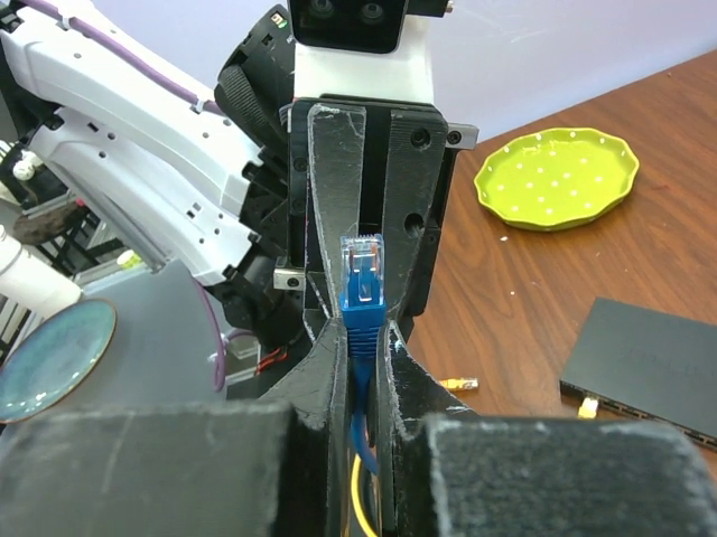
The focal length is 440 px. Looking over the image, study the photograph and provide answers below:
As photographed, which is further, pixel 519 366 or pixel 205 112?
pixel 519 366

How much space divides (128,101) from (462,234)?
411mm

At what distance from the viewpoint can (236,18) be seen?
562 millimetres

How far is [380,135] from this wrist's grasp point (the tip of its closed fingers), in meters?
0.074

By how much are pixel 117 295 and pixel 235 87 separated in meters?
0.659

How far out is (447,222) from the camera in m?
0.609

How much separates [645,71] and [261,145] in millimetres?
694

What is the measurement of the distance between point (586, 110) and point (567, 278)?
1.091ft

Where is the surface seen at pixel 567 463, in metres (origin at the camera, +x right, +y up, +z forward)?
(0.014, -0.014, 0.031)

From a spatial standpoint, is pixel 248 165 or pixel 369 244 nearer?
pixel 369 244

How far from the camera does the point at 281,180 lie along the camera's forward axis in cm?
30.1

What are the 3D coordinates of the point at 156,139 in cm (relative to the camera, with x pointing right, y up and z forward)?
(-15.0, 9.7, 31.1)

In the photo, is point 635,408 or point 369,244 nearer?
point 369,244

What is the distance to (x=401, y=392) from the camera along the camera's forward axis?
85 mm

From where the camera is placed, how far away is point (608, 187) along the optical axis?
53.3cm

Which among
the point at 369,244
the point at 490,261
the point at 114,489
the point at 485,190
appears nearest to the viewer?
the point at 114,489

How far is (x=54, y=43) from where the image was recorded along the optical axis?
28.1cm

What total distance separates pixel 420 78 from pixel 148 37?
542 millimetres

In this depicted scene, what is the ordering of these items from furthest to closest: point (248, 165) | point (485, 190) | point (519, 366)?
point (485, 190) > point (519, 366) > point (248, 165)

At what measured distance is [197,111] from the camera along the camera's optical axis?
0.305 m

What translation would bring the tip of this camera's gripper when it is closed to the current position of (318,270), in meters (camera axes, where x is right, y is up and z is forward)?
(-0.020, 0.020, 0.047)

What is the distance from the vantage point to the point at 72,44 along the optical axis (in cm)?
28.5

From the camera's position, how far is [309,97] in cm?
17.3

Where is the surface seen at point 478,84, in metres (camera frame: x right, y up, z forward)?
(0.171, 0.294, 0.673)

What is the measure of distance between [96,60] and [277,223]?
15.9cm

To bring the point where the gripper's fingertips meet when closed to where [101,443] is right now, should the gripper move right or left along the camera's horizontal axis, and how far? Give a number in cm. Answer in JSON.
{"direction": "left", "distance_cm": 1.8}

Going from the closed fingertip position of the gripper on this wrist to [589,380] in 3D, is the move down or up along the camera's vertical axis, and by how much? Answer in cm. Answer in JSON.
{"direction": "down", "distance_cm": 7.3}
